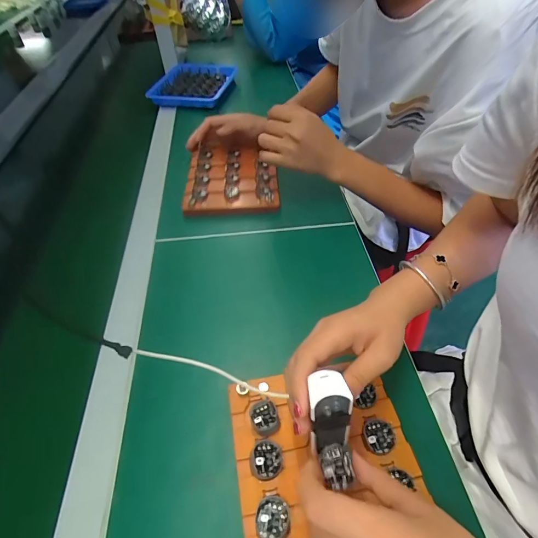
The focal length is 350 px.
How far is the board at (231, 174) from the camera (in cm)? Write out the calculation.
Opposite edges: (185, 185), (278, 185)
Actual size ≈ 15.8 cm
Size in the image = 278 - 185 = 93 px
Depth = focal length * actual size / size in the image = 350 * 15.8 / 93 = 59.5 cm
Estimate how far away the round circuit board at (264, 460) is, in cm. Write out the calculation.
Opposite edges: (266, 439), (266, 480)
Actual size ≈ 3.5 cm
Size in the image = 480 - 439 = 41 px
Depth = focal length * actual size / size in the image = 350 * 3.5 / 41 = 29.9 cm
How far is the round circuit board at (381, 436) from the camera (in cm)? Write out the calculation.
Opposite edges: (377, 418), (377, 455)
Actual size ≈ 3.3 cm
Size in the image = 455 - 418 = 37 px
Depth = focal length * actual size / size in the image = 350 * 3.3 / 37 = 31.2 cm
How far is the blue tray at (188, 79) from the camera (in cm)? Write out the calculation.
Opposite edges: (153, 85), (231, 89)
Actual size ≈ 19.5 cm
Size in the image = sqrt((231 - 153)^2 + (89 - 85)^2) = 78 px
Depth = focal length * actual size / size in the image = 350 * 19.5 / 78 = 87.5 cm
